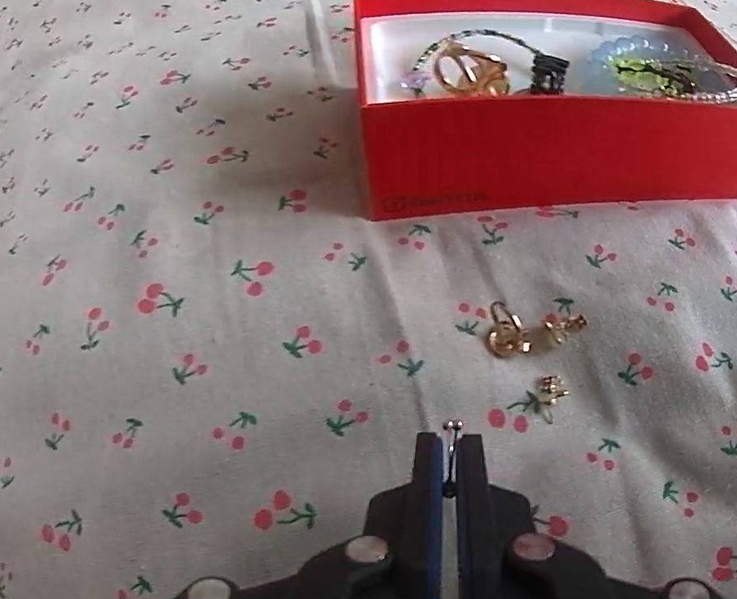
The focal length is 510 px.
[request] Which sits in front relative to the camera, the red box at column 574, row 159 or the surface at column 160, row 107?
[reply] It's the red box at column 574, row 159.
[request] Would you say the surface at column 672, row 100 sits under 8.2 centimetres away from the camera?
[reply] No
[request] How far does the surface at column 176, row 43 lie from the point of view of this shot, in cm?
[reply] That's 27.5 centimetres.
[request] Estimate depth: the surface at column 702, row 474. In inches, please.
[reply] 5.1 inches.
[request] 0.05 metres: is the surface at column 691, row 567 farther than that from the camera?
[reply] Yes
